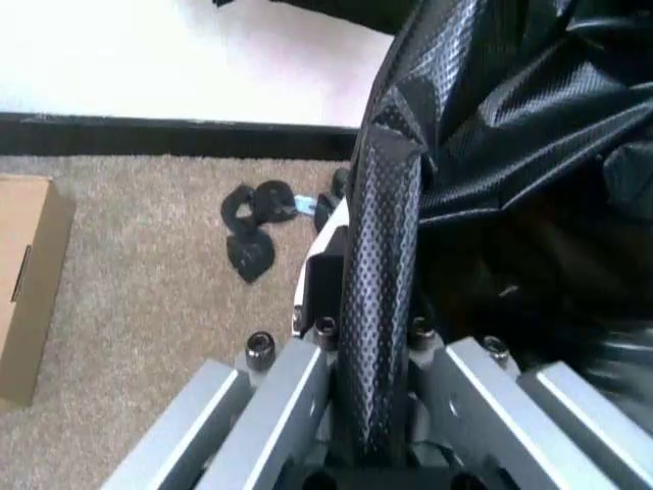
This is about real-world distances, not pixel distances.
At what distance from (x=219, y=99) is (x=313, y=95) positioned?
0.129 metres

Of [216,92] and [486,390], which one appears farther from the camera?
[216,92]

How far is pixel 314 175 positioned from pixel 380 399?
0.459 metres

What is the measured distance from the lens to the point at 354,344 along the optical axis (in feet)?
0.282

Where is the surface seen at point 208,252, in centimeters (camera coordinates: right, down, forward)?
(-15.4, 0.5, 44.6)

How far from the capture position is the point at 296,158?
52.9 cm

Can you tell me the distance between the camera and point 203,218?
1.518ft

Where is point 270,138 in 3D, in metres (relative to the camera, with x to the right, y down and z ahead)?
(-0.079, -0.124, 0.499)

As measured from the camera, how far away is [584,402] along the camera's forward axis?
0.070 metres

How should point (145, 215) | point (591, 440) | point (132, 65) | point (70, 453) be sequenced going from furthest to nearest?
point (145, 215) → point (132, 65) → point (70, 453) → point (591, 440)

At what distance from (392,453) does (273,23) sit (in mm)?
396

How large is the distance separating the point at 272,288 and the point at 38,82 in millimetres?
335

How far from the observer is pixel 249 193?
1.610 feet

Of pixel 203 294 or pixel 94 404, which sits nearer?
pixel 94 404

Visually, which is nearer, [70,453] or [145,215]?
[70,453]

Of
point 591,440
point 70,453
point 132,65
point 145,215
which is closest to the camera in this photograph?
point 591,440

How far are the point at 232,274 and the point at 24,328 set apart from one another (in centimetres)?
21.4

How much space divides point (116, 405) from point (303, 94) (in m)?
0.365

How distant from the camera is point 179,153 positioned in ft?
1.604

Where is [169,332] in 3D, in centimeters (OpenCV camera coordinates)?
(-18.4, 7.6, 39.7)

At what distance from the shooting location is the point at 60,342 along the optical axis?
36.9 cm

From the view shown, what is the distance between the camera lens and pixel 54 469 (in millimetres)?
326

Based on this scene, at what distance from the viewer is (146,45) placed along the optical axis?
38.2cm
